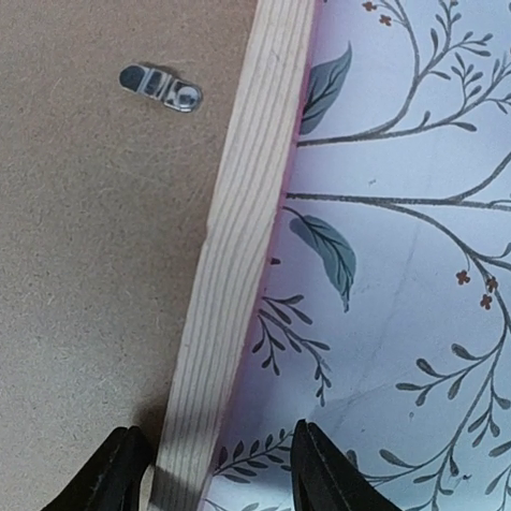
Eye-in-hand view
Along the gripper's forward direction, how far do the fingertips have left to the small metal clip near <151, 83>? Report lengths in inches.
Around 1.7 in
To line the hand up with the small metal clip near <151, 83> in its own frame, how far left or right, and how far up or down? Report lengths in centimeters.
1.8 cm to the left / 9.1 cm up
